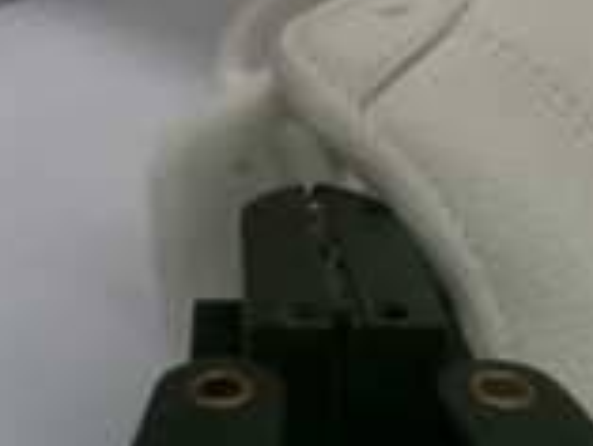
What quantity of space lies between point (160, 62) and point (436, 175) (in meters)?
0.18

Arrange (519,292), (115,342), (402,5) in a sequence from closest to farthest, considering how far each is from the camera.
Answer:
(519,292) < (402,5) < (115,342)

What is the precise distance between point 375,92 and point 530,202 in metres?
0.03

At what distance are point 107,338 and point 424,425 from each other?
143 mm

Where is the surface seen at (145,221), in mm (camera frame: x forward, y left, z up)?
(230, 43, 1)

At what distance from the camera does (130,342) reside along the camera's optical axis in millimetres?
208

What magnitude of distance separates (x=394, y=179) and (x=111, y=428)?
120mm

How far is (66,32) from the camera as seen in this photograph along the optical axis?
27.7 centimetres

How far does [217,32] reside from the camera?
0.905ft

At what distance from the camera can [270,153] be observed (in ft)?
0.42

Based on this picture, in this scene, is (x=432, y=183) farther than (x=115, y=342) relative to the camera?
No

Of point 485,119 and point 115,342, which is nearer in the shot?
point 485,119

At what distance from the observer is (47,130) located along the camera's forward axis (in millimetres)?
250

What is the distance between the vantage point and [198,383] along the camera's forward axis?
2.89 inches

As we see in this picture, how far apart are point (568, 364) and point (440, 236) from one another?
0.068ft

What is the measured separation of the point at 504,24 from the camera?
0.12 metres

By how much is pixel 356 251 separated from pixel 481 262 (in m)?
0.02

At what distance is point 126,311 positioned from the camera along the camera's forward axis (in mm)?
213

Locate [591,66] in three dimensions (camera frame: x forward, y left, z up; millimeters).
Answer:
(113, -39, 21)

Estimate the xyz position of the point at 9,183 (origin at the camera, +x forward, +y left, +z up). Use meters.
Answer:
(0.238, 0.086, 0.012)

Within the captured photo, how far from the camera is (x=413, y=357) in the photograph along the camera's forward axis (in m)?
0.08

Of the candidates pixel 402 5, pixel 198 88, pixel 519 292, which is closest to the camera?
pixel 519 292
